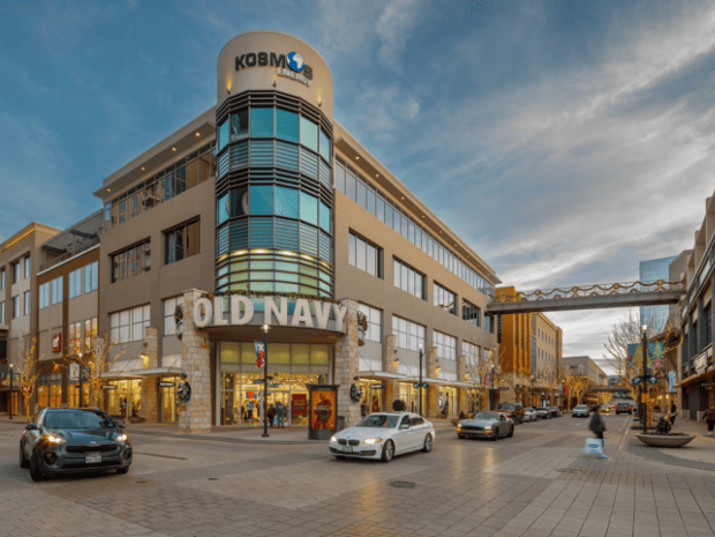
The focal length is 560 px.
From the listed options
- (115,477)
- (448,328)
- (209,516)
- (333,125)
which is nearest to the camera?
(209,516)

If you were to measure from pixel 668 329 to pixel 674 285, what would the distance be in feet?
16.5

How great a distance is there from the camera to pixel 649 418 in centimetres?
3287

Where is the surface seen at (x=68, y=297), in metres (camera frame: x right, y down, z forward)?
(-25.10, 2.50, 48.89)

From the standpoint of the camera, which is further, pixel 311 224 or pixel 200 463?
pixel 311 224

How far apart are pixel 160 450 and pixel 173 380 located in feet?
58.8

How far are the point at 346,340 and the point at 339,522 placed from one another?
22972mm

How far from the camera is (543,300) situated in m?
57.5

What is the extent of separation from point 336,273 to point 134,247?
55.8 feet

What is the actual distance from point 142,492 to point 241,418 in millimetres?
21904

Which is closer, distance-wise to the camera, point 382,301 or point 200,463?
point 200,463

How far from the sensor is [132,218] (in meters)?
42.1

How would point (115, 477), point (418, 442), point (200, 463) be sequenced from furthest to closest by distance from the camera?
1. point (418, 442)
2. point (200, 463)
3. point (115, 477)

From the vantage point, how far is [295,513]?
943cm

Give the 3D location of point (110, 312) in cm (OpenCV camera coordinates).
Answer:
(-1863, 330, 4232)

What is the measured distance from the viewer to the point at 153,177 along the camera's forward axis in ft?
135

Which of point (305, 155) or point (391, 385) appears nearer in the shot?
point (305, 155)

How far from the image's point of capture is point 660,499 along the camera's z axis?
10.7 metres

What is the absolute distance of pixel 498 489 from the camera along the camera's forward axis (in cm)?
1187

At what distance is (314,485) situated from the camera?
12.2 metres

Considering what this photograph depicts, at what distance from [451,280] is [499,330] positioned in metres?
18.5

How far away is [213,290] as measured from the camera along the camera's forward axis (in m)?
33.0

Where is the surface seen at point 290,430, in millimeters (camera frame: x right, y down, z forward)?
(-3625, 8677, 30050)
